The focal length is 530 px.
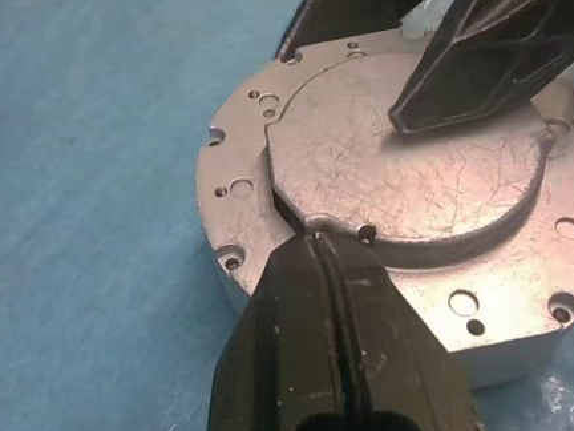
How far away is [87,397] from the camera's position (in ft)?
0.416

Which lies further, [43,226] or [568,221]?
[43,226]

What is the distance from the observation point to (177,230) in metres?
0.157

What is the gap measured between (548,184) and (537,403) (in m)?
0.052

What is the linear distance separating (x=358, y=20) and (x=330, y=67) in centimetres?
4.1

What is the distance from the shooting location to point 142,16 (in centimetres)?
23.6

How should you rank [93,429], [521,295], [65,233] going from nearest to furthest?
1. [521,295]
2. [93,429]
3. [65,233]

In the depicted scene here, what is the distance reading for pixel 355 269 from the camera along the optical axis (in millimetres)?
82

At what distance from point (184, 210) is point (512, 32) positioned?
10.1 centimetres

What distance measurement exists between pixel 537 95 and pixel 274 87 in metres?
0.063

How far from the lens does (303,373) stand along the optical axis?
0.205ft

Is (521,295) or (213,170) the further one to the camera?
(213,170)

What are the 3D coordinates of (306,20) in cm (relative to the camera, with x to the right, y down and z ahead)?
(0.6, -5.8, 15.6)

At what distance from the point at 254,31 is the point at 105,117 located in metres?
0.076

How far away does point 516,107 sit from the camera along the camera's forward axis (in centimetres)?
11.6

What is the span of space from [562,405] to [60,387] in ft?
0.392

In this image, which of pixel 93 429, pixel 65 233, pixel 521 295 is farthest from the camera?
pixel 65 233

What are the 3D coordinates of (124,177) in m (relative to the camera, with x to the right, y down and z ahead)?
(-0.054, -0.013, 0.172)

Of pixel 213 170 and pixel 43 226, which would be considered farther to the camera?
pixel 43 226

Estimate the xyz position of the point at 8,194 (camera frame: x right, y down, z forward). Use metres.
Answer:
(-0.093, -0.007, 0.169)

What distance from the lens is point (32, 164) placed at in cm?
17.8

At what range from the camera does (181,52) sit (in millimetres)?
216

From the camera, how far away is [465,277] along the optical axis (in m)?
0.101
